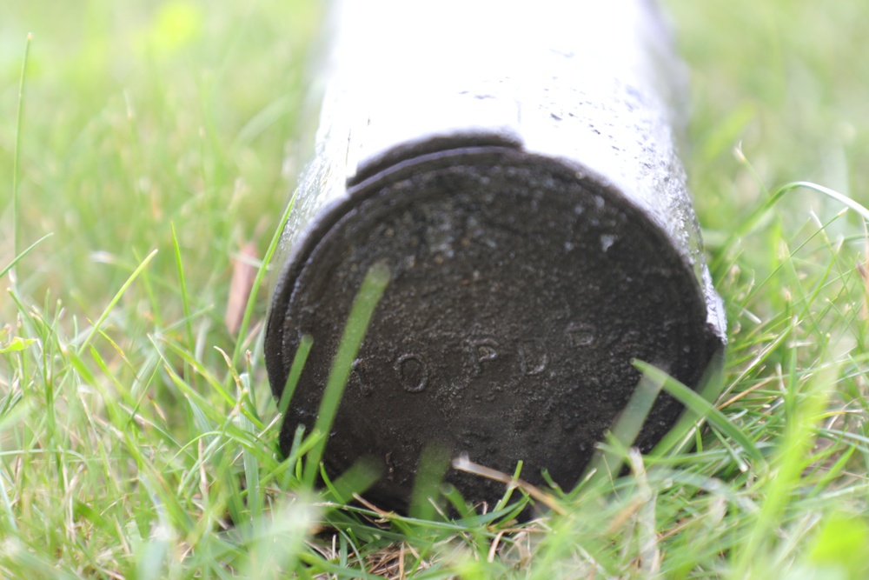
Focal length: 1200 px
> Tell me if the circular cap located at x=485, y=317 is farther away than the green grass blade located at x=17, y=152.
no
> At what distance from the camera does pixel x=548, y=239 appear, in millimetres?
199
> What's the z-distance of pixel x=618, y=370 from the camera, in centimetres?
21.0
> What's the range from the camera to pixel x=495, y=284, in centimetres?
20.4
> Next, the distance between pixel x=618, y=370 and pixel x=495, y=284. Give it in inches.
1.1
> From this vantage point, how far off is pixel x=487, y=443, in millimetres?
218
